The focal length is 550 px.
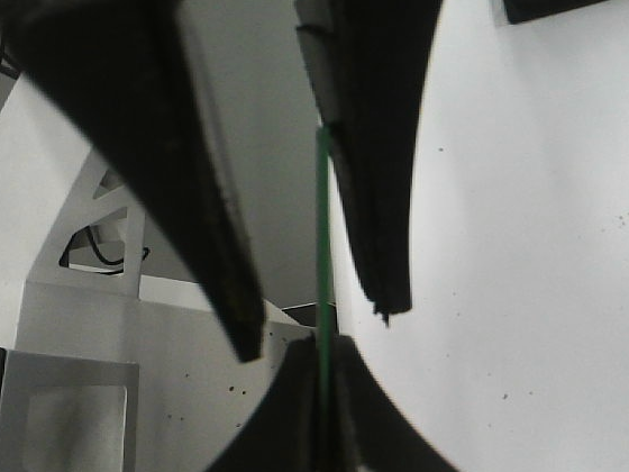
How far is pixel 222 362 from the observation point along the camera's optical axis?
2.008 feet

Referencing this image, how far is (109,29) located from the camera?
0.081 meters

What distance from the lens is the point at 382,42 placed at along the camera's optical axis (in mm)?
90

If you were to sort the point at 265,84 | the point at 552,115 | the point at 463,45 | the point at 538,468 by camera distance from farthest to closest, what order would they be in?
the point at 265,84 > the point at 463,45 > the point at 552,115 > the point at 538,468

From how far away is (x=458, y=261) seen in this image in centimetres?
24.6

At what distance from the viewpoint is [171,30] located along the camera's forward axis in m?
0.082

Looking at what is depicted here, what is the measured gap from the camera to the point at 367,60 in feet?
0.296

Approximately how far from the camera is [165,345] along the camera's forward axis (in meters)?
0.547

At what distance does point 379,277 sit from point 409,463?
0.147ft

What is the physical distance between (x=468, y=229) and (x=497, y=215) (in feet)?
0.046

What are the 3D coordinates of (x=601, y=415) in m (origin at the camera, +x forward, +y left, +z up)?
(0.207, -0.106, -0.066)

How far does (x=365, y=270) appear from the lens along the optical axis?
109 millimetres

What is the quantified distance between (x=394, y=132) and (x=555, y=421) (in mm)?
162

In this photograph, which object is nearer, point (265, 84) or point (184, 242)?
point (184, 242)

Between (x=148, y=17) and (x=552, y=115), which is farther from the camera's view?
(x=552, y=115)

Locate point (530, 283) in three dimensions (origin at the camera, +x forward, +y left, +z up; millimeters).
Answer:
(234, -91, -20)

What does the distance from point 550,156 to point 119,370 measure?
0.367 metres

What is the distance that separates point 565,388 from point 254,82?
1309mm

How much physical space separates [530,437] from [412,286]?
75 mm

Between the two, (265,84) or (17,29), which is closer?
(17,29)

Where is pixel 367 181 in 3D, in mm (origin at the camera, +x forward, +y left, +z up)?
(100, -10, 10)

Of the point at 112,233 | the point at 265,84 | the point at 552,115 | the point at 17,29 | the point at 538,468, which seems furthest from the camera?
the point at 265,84

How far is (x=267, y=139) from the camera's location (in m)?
1.332
